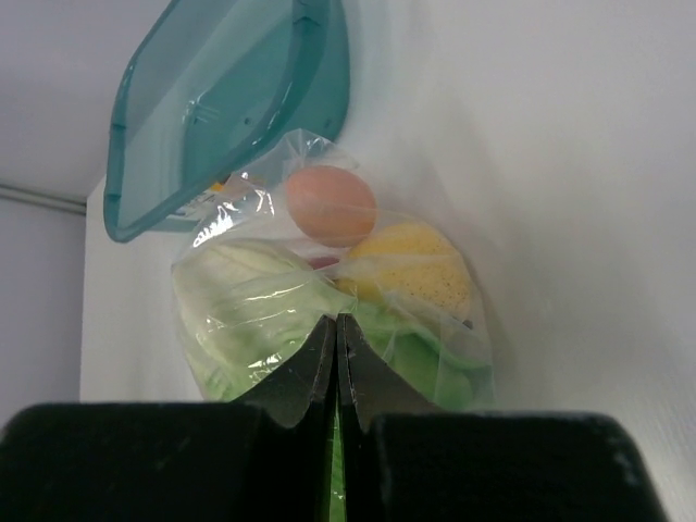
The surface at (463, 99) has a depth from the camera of 11 in.
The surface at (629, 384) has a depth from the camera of 8 in.
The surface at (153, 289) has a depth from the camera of 22 in.
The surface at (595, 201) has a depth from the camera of 9 in.
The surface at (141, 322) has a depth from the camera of 23 in.
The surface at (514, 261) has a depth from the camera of 10 in.
